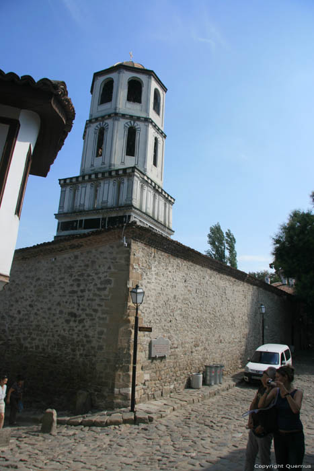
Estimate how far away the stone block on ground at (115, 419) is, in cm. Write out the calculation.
Edge pixels: (106, 420), (122, 420)
Real span ≈ 36.3 cm
Span in the image = 122 − 106 = 16 px
Focal length ≈ 310 px
Distance = focal length × real span / span in the image = 310 × 36.3 / 16 = 703.3 cm
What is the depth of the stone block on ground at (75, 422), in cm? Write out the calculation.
Edge pixels: (67, 422), (81, 421)
Real span ≈ 33.5 cm
Span in the image = √((81 − 67)² + (422 − 421)²) = 14 px
Distance = focal length × real span / span in the image = 310 × 33.5 / 14 = 741.8 cm
